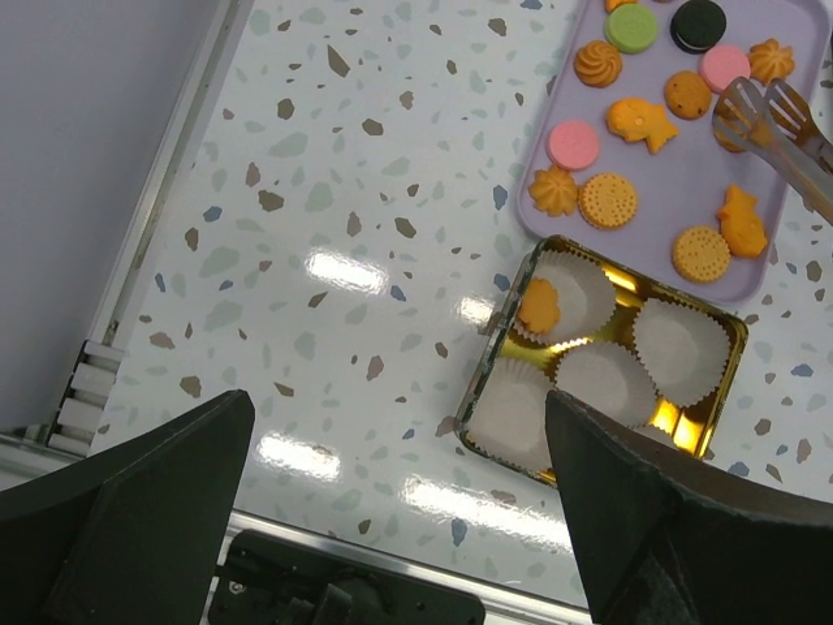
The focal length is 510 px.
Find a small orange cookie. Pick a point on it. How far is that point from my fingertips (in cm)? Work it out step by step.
Where the fingertips would meet: pixel (396, 400), depth ~ 14.8 cm
Small orange cookie: pixel (700, 257), depth ~ 42.0 cm
Forward = object depth - fingertip depth = 42.0 - 14.8 = 27.2 cm
Right of the fingertips ~ 23.8 cm
Down from the fingertips ~ -7.4 cm
Distance = sqrt(forward**2 + right**2 + down**2) = sqrt(27.2**2 + 23.8**2 + (-7.4)**2) = 36.9 cm
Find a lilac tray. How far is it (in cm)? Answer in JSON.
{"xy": [681, 182], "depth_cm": 43.7}
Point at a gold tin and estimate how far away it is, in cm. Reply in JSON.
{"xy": [693, 426], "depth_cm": 38.0}
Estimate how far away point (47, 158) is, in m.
0.341
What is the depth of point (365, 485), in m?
0.397
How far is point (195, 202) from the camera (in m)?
0.415
